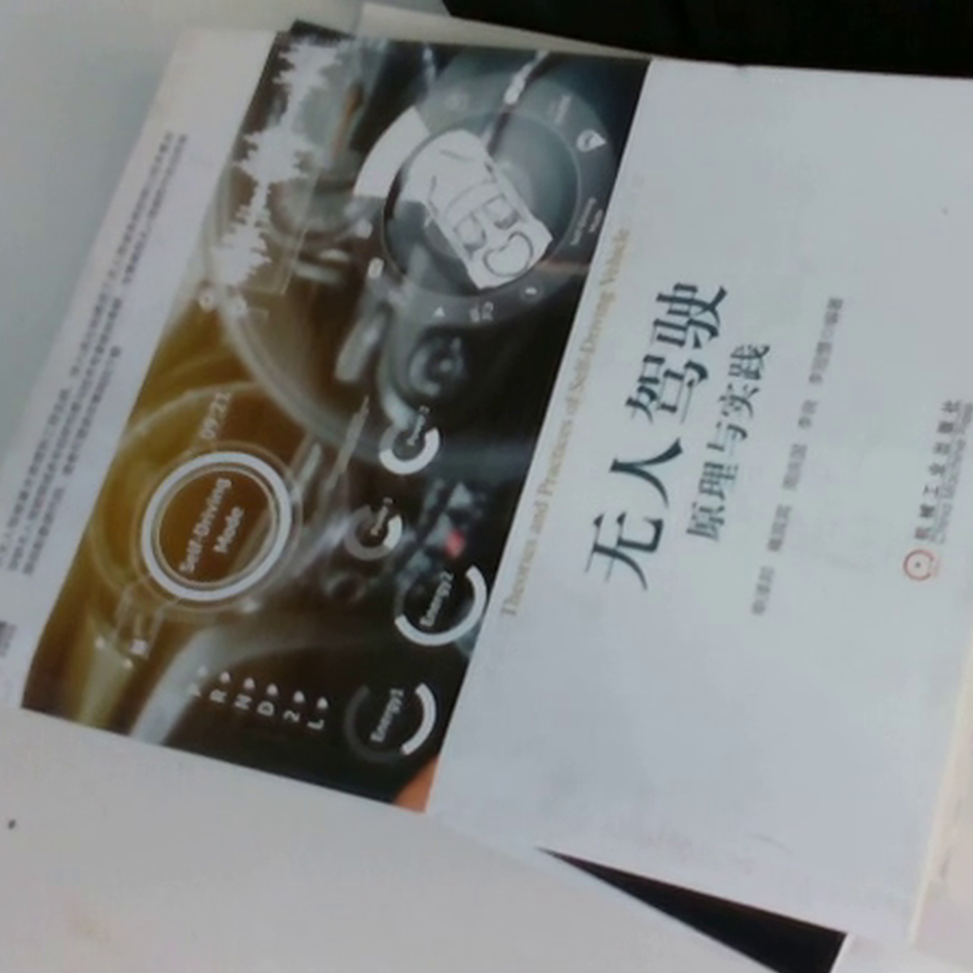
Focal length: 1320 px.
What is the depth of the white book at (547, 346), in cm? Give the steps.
Physical size ≈ 19.1 cm
Opposite edges: (431, 811), (619, 60)
Size in pixels = sqrt((619 - 431)^2 + (811 - 60)^2) = 774 px
Depth = focal length * physical size / size in pixels = 1320 * 19.1 / 774 = 32.6 cm
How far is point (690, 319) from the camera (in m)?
0.31
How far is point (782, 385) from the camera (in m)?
0.30
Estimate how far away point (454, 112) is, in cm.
34.5
